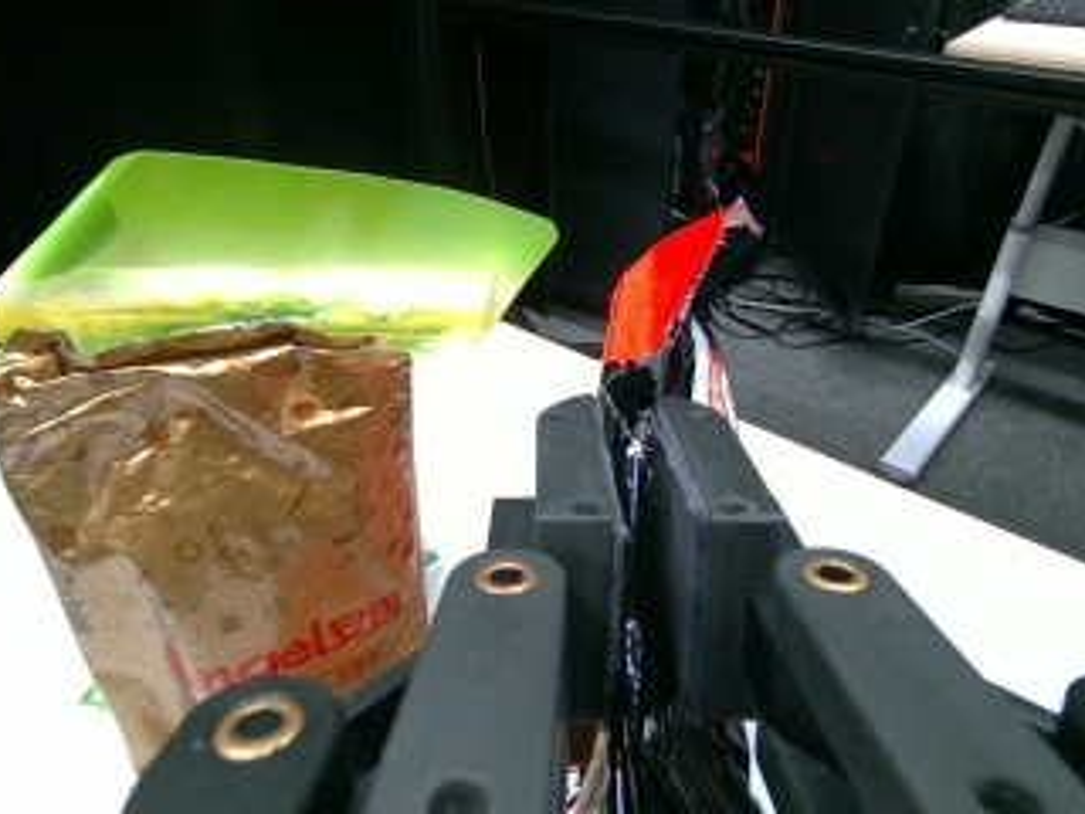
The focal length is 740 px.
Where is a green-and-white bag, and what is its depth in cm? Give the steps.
Position in the image: (269, 249)
Edge pixels: (24, 253), (550, 248)
Size in pixels = √((550 − 24)² + (253 − 248)²) = 526 px
Real size ≈ 14.8 cm
Depth = focal length × real size ÷ size in pixels = 740 × 14.8 ÷ 526 = 20.8 cm
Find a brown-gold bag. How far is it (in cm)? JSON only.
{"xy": [208, 527], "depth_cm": 16.3}
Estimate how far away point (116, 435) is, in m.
0.15
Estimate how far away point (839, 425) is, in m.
1.50
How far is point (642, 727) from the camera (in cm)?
8.4
